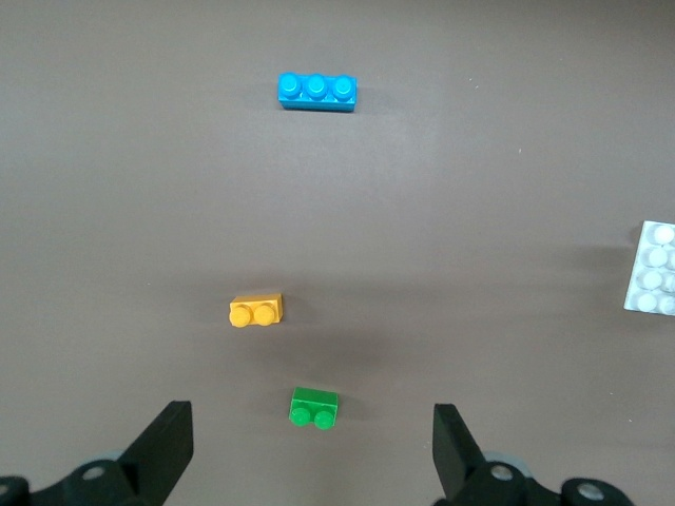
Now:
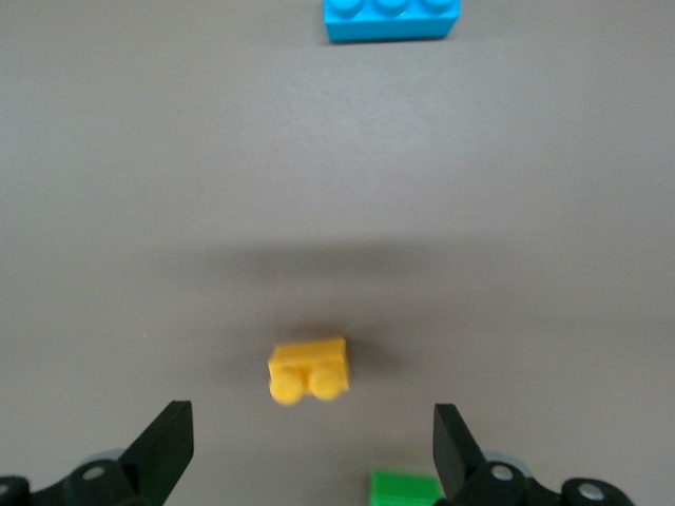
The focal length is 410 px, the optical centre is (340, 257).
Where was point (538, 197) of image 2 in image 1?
[406, 211]
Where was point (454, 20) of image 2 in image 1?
[354, 104]
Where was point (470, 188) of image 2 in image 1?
[365, 202]
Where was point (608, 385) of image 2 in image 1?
[449, 335]
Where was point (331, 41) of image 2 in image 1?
[284, 108]
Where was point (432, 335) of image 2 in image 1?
[338, 295]
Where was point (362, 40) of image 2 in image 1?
[303, 109]
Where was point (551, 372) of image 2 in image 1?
[413, 325]
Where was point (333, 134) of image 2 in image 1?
[282, 163]
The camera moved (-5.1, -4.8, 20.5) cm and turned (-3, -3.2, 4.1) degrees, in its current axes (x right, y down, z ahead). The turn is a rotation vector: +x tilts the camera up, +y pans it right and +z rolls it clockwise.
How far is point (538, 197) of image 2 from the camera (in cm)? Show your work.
In image 1: (406, 211)
Lens distortion: small
Without the rotation = (406, 211) rotated by (3, 3.2, -4.1) degrees = (426, 183)
Parallax in x = 426 - 538 = -112 px
Pixels from centre = 426 - 340 = 86 px
Depth = (focal length * move right - pixels from centre * move ahead) / parallax = (410 * (-5.1) - 86 * 20.5) / (-112) = (-2091 - 1763) / (-112) = -3854 / (-112) = 34.4 cm
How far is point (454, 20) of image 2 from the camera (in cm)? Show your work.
In image 1: (354, 104)
Lens distortion: small
Without the rotation = (354, 104) rotated by (3, 3.2, -4.1) degrees = (365, 77)
Parallax in x = 365 - 454 = -89 px
Pixels from centre = 365 - 340 = 25 px
Depth = (focal length * move right - pixels from centre * move ahead) / parallax = (410 * (-5.1) - 25 * 20.5) / (-89) = (-2091 - 512.5) / (-89) = -2603.5 / (-89) = 29.3 cm
